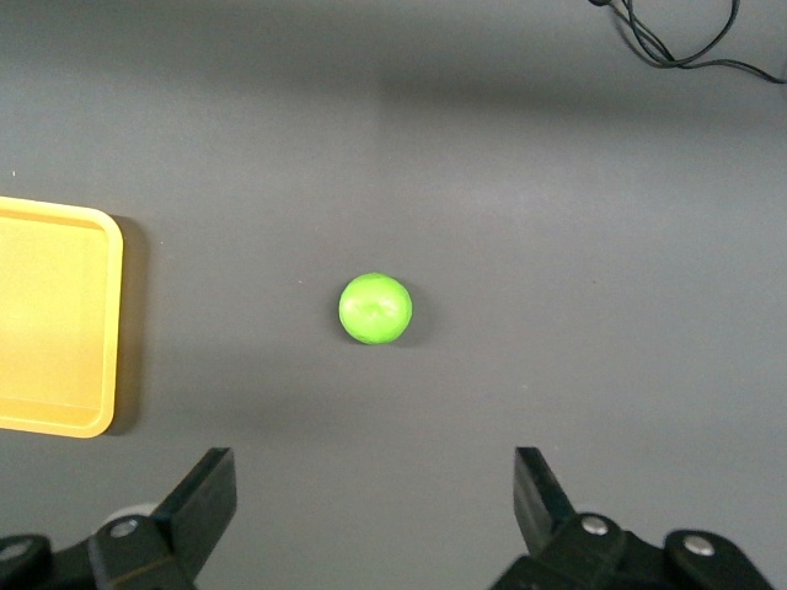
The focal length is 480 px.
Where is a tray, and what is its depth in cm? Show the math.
Pixel: (62, 251)
Opposite edges: (61, 205), (61, 434)
Size in pixels = 434 - 205 = 229 px
Real size: about 26.3 cm
Depth = focal length * real size / size in pixels = 480 * 26.3 / 229 = 55.1 cm
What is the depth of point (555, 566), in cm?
8.9
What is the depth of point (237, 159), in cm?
53.2
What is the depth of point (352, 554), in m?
0.595
